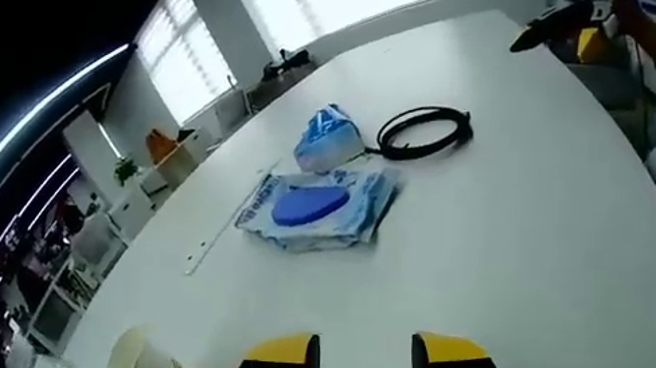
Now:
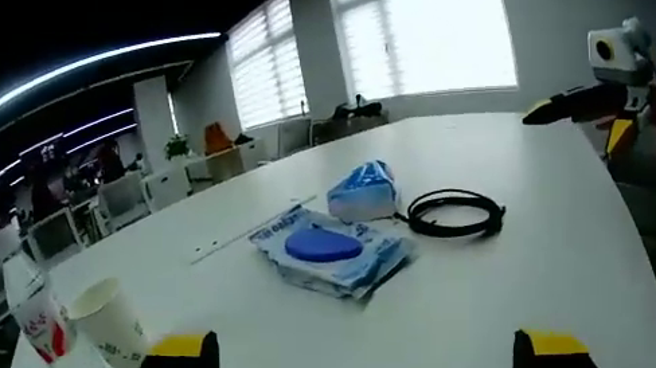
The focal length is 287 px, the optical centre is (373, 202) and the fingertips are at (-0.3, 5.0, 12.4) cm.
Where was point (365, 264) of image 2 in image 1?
[359, 206]
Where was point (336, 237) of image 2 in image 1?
[319, 190]
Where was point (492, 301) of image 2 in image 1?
[492, 203]
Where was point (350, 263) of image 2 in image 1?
[343, 211]
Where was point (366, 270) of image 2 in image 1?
[363, 212]
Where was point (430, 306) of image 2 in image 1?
[437, 225]
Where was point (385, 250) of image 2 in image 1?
[372, 187]
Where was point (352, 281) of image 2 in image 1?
[356, 227]
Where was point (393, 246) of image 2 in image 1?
[378, 180]
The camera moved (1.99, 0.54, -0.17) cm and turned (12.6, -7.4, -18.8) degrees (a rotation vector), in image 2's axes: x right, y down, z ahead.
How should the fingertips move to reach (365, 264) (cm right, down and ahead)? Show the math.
Match in image 1: (359, 206)
Lens distortion: small
With the camera's turn undone = (359, 206) rotated by (-12.6, 7.4, 18.8) degrees = (385, 271)
Disparity in x = 385 - 365 = 20 px
Pixels from centre = 385 - 373 = 12 px
Depth = (focal length · move right - pixels from centre · move ahead) / disparity = (287 · 1.99 - 12 · (-0.17)) / 20 = (571.13 - (-2.04)) / 20 = 573.17 / 20 = 28.7 cm
Right of the camera = (x - centre x) · depth / focal length = (365 - 373) · 28.7 / 287 = -0.8 cm
Down from the camera = (y - centre y) · depth / focal length = (264 - 202) · 28.7 / 287 = 6.2 cm
From the fingertips = (right, down, depth) - fingertips = (-0.8, 6.2, 28.7) - (-0.3, 5.0, 12.4) = (-0.5, 1.2, 16.3) cm
Between the fingers? no
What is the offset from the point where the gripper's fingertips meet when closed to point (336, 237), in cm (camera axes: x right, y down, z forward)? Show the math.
Match in image 1: (319, 190)
Lens distortion: small
With the camera's turn undone = (319, 190) rotated by (-12.6, 7.4, 18.8) degrees = (352, 242)
Disparity in x = 352 - 336 = 16 px
Pixels from centre = 352 - 373 = -21 px
Depth = (focal length · move right - pixels from centre · move ahead) / disparity = (287 · 1.99 - (-21) · (-0.17)) / 16 = (571.13 - 3.57) / 16 = 567.56 / 16 = 35.5 cm
Right of the camera = (x - centre x) · depth / focal length = (336 - 373) · 35.5 / 287 = -4.6 cm
Down from the camera = (y - centre y) · depth / focal length = (237 - 202) · 35.5 / 287 = 4.3 cm
From the fingertips = (right, down, depth) - fingertips = (-4.6, 4.3, 35.5) - (-0.3, 5.0, 12.4) = (-4.3, -0.7, 23.1) cm
Between the fingers? no
